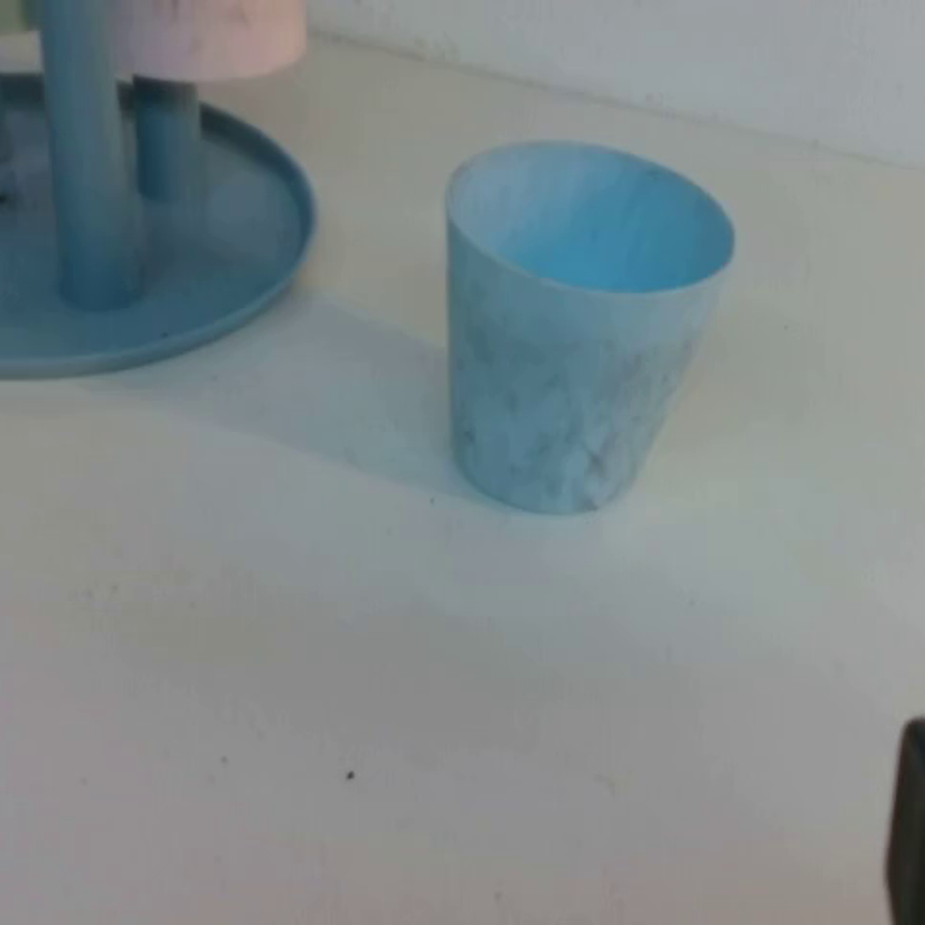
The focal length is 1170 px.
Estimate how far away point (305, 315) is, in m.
0.406
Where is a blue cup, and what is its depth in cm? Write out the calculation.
Pixel: (590, 255)
Edge pixels: (590, 145), (590, 509)
Span in pixels = 509 - 145 = 364 px
Physical span ~ 10.9 cm
Distance = focal length * physical span / span in pixels = 1170 * 10.9 / 364 = 35.0 cm
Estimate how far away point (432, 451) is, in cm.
36.7
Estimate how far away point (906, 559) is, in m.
0.373
